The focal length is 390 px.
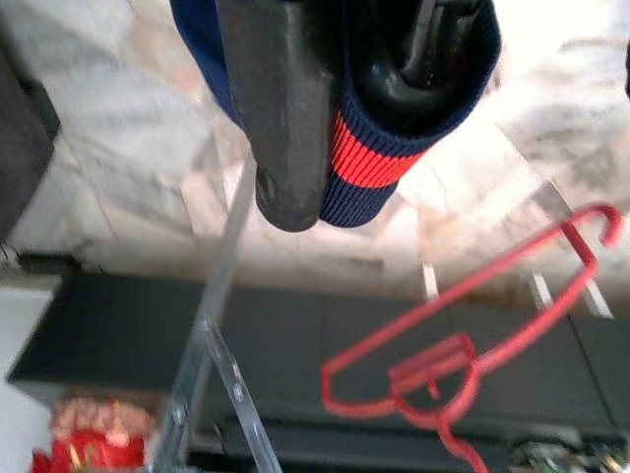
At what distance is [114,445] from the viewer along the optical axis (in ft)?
3.290

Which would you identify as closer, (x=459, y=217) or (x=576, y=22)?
(x=576, y=22)

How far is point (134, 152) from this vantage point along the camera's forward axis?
1.099 metres

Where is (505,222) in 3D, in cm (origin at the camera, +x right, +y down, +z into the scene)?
(59.2, -5.7, 121.5)

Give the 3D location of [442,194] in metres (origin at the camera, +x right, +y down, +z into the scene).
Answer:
(0.374, -0.134, 1.150)

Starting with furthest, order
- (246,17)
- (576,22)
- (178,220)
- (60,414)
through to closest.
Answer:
(178,220) > (60,414) > (576,22) > (246,17)

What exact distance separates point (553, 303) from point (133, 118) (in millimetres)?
1029

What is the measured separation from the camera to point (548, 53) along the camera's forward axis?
0.827 m

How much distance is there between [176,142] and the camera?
106.5cm

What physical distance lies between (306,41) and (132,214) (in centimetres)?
136.4

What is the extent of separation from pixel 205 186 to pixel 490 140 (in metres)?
0.805

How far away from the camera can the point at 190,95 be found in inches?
37.60

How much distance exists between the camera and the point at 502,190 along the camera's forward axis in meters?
1.121

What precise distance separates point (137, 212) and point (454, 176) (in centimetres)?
99.4

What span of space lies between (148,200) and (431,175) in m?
0.868

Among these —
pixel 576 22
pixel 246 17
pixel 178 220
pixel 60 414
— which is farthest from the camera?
pixel 178 220

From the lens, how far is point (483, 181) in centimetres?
110.1

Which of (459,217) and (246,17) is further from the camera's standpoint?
(459,217)

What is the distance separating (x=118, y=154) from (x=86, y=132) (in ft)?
0.305

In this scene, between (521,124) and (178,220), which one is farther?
(178,220)

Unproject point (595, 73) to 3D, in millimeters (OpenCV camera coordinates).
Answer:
(613, -364, 857)

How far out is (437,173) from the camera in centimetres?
109.1

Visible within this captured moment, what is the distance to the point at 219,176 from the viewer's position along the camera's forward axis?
45.49 inches
